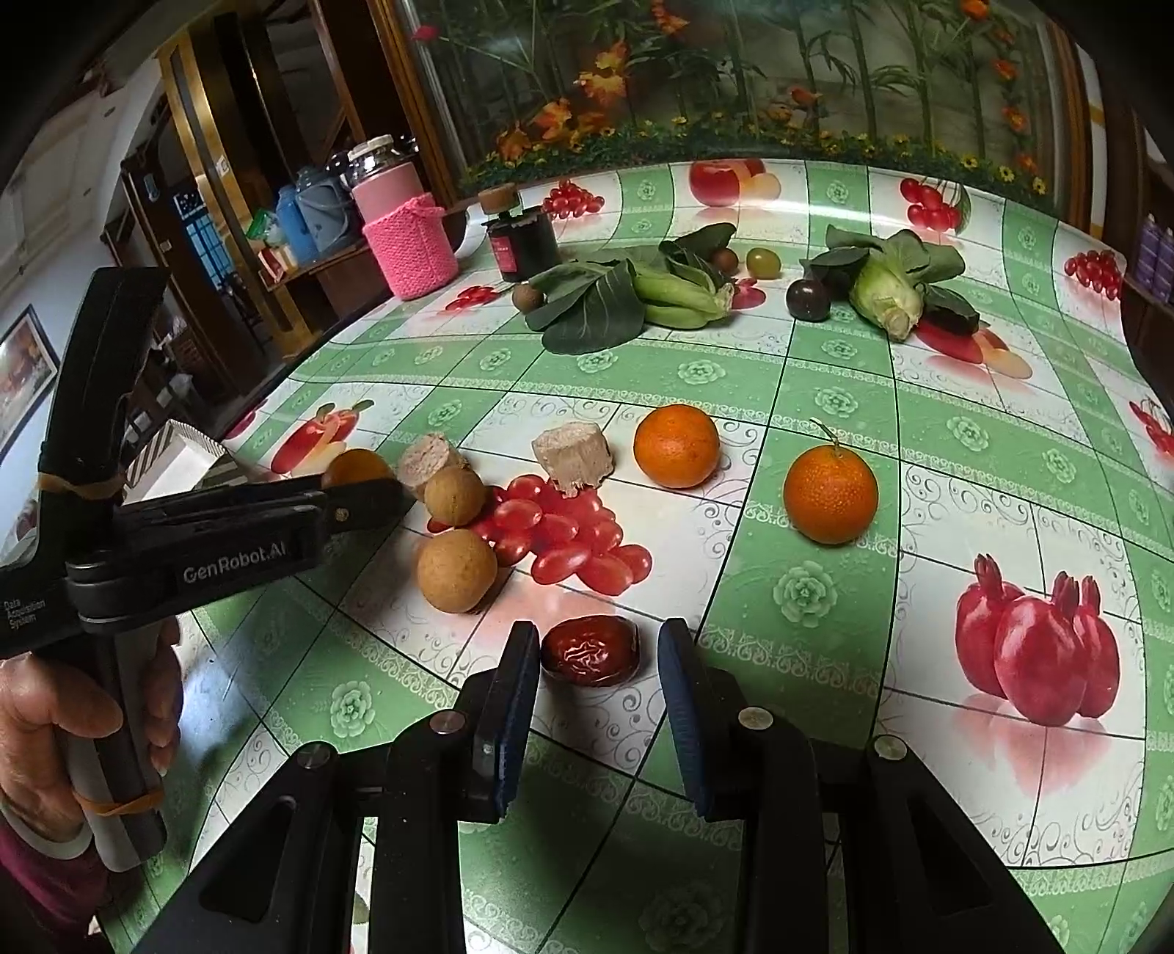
Assess: is the orange located at x=679, y=448 too wide for a finger spread of 20 mm?
[a] Yes [b] No
=> [a] Yes
To get the orange located at x=679, y=448 to the wrinkly red date located at x=588, y=650, which way does it have to go in the frame: down or up?
[a] up [b] down
=> [b] down
